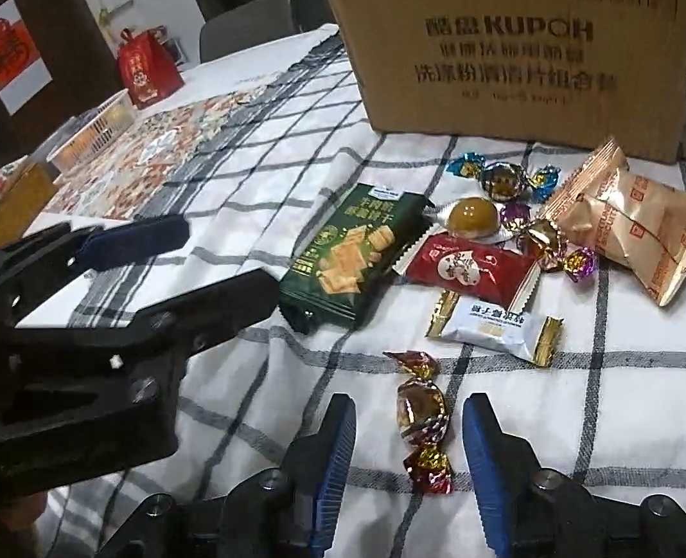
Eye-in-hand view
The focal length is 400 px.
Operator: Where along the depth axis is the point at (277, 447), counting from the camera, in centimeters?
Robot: 16.8cm.
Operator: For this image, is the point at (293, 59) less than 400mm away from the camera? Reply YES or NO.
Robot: NO.
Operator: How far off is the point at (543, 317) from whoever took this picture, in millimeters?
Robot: 158mm.
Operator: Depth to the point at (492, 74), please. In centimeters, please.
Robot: 21.6cm.
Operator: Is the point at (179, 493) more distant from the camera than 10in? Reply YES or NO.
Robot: NO.
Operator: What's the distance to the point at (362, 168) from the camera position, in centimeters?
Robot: 28.6cm.
